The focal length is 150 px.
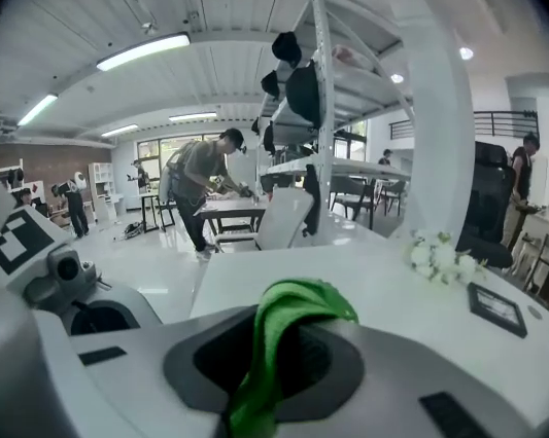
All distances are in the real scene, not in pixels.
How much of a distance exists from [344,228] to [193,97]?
3.93 metres

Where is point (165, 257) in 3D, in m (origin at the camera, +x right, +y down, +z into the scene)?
(-1.465, 0.500, 1.777)

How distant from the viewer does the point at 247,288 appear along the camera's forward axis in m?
0.26

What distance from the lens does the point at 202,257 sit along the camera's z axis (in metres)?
1.83

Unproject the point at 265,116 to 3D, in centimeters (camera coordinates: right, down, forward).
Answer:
(-12.6, -144.5, 197.9)

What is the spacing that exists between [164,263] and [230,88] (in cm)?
346.2

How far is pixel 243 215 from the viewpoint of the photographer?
1.40 m

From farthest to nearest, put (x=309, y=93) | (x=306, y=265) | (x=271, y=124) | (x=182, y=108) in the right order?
(x=182, y=108) > (x=271, y=124) > (x=309, y=93) > (x=306, y=265)

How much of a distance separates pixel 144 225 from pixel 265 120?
2799mm

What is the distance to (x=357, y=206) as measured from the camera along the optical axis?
140.6 cm

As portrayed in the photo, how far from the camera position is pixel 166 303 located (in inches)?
42.96

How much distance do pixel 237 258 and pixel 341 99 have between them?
1031mm

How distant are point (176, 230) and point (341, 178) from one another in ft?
9.40

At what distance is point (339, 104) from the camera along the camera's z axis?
831mm

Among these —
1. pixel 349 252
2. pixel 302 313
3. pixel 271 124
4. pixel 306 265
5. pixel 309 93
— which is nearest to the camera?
pixel 302 313

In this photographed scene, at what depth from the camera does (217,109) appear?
10.780ft

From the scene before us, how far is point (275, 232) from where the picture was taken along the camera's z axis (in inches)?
27.59

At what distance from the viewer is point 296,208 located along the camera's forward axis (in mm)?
612

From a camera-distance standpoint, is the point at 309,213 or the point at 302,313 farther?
the point at 309,213

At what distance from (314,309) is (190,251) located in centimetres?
228.3

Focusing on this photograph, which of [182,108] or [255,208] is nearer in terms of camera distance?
[255,208]

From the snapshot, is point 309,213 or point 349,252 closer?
point 349,252

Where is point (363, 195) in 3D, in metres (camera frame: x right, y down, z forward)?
(0.843, -0.230, 1.365)
